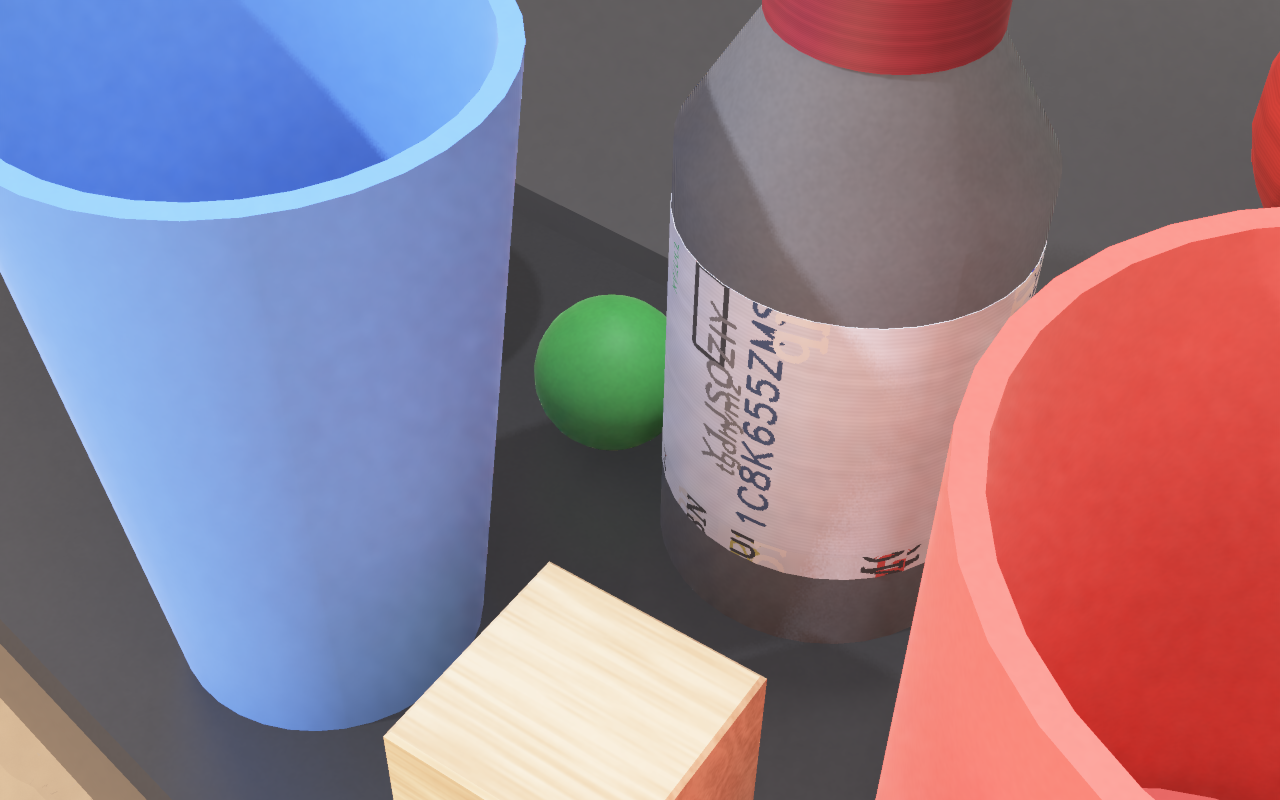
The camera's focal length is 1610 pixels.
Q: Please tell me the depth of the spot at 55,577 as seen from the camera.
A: 0.250 meters
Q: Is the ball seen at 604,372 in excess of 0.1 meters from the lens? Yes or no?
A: Yes
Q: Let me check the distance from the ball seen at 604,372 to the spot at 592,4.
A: 0.140 meters
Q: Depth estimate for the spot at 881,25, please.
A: 0.182 meters
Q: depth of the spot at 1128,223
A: 0.308 meters
